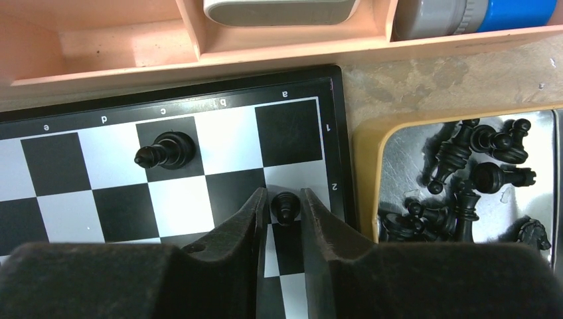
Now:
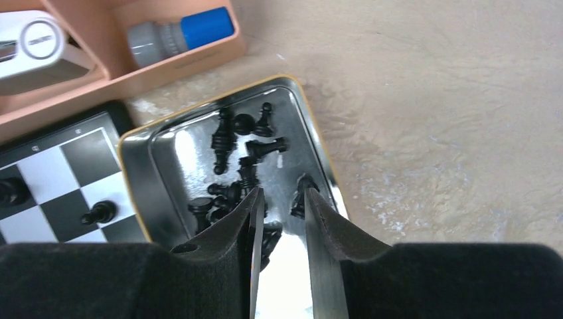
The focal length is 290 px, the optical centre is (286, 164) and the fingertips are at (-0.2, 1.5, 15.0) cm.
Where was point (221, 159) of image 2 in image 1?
[445, 176]
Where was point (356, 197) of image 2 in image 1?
out of view
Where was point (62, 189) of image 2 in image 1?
[241, 164]
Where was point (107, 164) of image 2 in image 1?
[307, 146]
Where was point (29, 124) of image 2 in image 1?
[230, 70]
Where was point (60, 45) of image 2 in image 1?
out of view
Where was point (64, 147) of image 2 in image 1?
[260, 110]
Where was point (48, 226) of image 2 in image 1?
[209, 205]
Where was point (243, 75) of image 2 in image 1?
[496, 75]
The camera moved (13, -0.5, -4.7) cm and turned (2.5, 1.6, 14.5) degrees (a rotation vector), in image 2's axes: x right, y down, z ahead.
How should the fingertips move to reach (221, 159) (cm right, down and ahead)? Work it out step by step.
Match in image 1: (445, 176)
Lens distortion: small
With the camera's turn undone = (445, 176) rotated by (-2.5, -1.6, -14.5) degrees = (434, 150)
Parallax in x = 434 - 221 = 213 px
Pixels from centre = 434 - 286 = 148 px
Depth = (focal length * move right - pixels from centre * move ahead) / parallax = (290 * 13 - 148 * (-4.7)) / 213 = (3770 - (-695.6)) / 213 = 4465.6 / 213 = 21.0 cm
Right of the camera = (x - centre x) * depth / focal length = (221 - 286) * 21.0 / 290 = -4.7 cm
Down from the camera = (y - centre y) * depth / focal length = (159 - 164) * 21.0 / 290 = -0.4 cm
Offset = (right, down, depth) - fingertips = (-4.7, -0.4, 21.0) - (-0.2, 1.5, 15.0) = (-4.5, -1.9, 6.0) cm
Would the fingertips close on that exact spot? no
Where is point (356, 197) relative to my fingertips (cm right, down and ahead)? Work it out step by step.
Match in image 1: out of view, so can't triangulate
Depth by eye ≈ 22.5 cm
Right of the camera = (x - centre x) * depth / focal length = (356 - 286) * 22.5 / 290 = 5.4 cm
Down from the camera = (y - centre y) * depth / focal length = (197 - 164) * 22.5 / 290 = 2.6 cm
Offset = (right, down, depth) - fingertips = (5.4, 2.6, 22.5) - (-0.2, 1.5, 15.0) = (5.6, 1.1, 7.5) cm
Would the fingertips close on that exact spot? no
